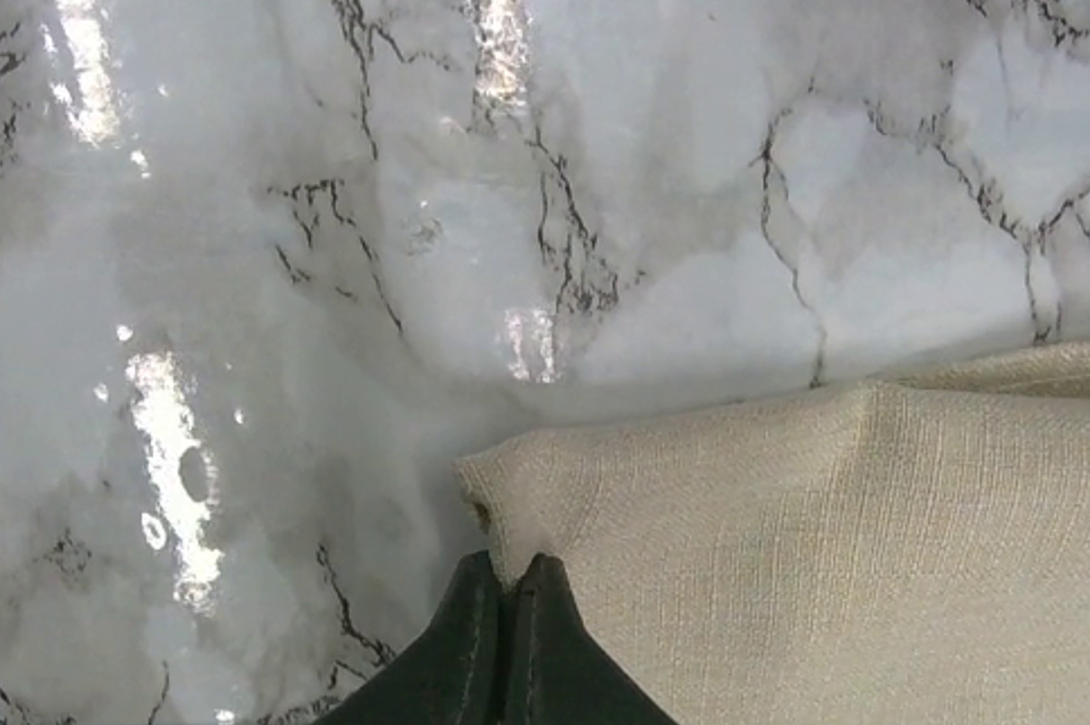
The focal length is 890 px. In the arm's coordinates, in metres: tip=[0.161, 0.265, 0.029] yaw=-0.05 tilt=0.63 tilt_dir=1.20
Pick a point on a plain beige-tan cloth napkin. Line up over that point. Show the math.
Plain beige-tan cloth napkin: pixel (1005, 557)
Going straight down, the gripper lands at: (499, 541)
Offset right in the image ≈ 0.100 m
Offset up in the image ≈ -0.008 m
Image right, in the arm's axes = (cos(yaw), sin(yaw)) = (cos(-0.05), sin(-0.05)) = (0.999, -0.050)
Image up, in the arm's axes = (-sin(yaw), cos(yaw)) = (0.050, 0.999)
Move = offset right · image right + offset up · image up = 0.100 · (0.999, -0.050) + (-0.008) · (0.050, 0.999) = (0.100, -0.013) m
Goal = tip + move = (0.161, 0.265) + (0.100, -0.013) = (0.261, 0.252) m
Length of the move = √(0.100² + (-0.013)²) = 0.101 m
Lined up before the move (within 0.02 m)? 0.101 ≥ 0.02, so no
